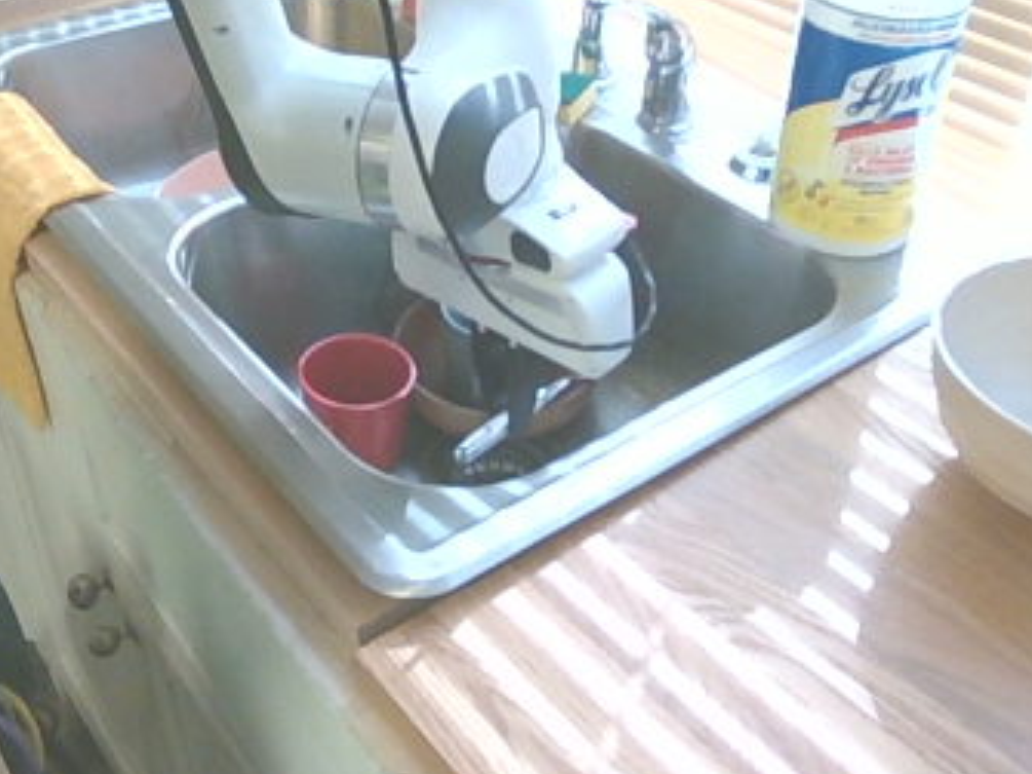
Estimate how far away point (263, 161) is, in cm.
68.5
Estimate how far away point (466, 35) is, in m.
0.67
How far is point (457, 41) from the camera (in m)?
0.67
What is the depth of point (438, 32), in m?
0.67
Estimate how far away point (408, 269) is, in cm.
88.4
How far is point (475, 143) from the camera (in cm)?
64.1
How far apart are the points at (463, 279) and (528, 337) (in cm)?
6.4
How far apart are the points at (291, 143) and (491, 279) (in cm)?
19.9
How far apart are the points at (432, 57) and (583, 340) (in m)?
0.21
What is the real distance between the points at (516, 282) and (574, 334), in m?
0.06
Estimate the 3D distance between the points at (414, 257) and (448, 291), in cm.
3.7
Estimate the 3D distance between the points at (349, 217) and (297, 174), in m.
0.04
